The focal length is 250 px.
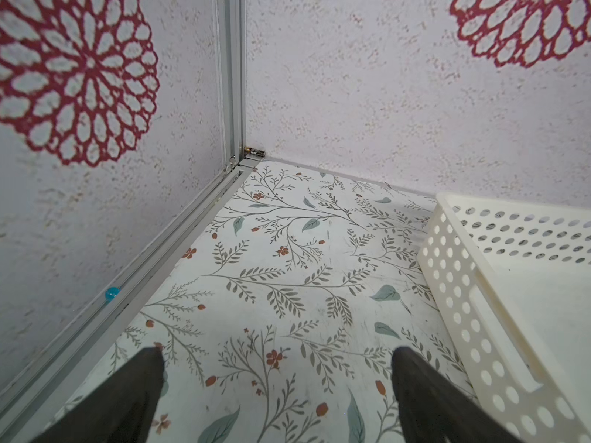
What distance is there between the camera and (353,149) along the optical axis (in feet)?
1.525

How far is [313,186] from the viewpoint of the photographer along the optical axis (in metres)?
0.402

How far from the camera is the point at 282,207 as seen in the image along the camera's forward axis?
0.355 m

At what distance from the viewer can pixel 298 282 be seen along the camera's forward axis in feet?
0.856

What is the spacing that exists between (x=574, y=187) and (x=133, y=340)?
61.7cm

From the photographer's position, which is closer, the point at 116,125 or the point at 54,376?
the point at 54,376

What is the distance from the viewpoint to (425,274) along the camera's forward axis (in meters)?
0.284

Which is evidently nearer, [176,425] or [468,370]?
[176,425]

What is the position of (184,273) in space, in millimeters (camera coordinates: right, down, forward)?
(-116, 51, 253)

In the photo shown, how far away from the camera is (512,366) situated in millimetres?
176

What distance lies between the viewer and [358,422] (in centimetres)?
18.1

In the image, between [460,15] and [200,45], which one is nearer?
[200,45]

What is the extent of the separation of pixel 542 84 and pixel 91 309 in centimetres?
61.4

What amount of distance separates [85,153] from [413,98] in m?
0.447

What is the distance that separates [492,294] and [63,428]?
0.779ft

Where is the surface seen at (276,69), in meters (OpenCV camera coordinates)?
(-0.035, -0.257, 0.442)

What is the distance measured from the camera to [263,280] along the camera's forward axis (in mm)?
258

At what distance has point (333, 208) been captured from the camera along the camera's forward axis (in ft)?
1.192

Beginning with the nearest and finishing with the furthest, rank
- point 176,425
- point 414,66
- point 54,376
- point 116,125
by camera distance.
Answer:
point 176,425, point 54,376, point 116,125, point 414,66

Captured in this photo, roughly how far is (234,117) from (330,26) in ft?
0.656

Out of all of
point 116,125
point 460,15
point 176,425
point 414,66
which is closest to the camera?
point 176,425

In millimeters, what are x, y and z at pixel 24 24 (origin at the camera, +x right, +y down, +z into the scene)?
(-180, -123, 152)

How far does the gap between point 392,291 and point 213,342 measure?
182 mm
